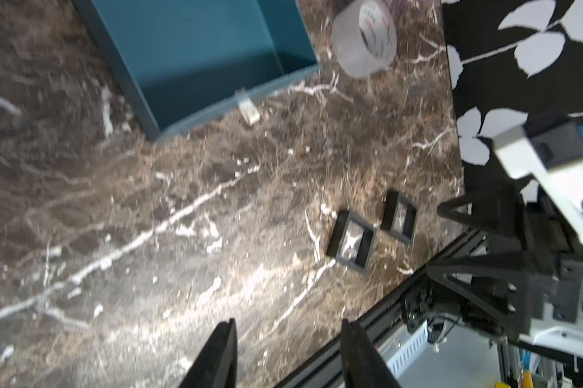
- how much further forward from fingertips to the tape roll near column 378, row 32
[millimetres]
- 411 millimetres
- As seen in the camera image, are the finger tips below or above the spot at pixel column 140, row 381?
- above
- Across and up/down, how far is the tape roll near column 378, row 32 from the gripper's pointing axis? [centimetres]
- right 13.5 centimetres and up 11.5 centimetres
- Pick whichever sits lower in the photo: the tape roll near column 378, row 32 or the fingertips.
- the fingertips
